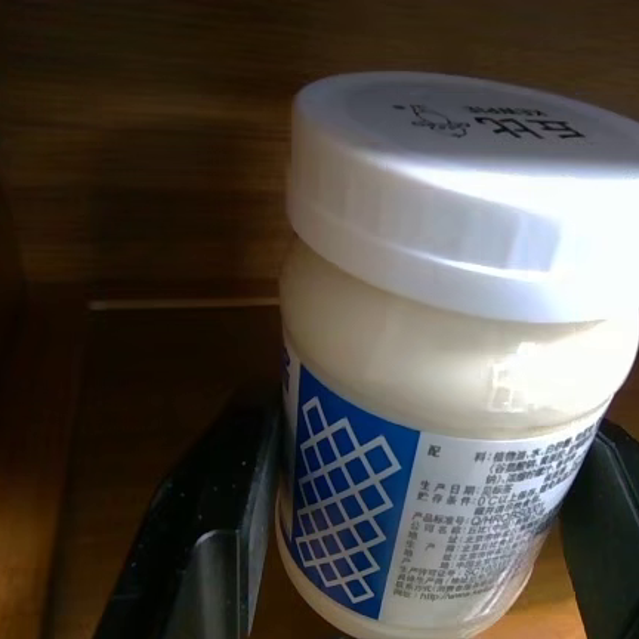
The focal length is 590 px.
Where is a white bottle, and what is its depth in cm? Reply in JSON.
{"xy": [490, 228], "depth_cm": 5.8}
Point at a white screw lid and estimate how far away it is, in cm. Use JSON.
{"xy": [482, 198], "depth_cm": 5.7}
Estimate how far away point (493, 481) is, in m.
0.076
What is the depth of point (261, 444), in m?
0.083
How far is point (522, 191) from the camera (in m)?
0.058
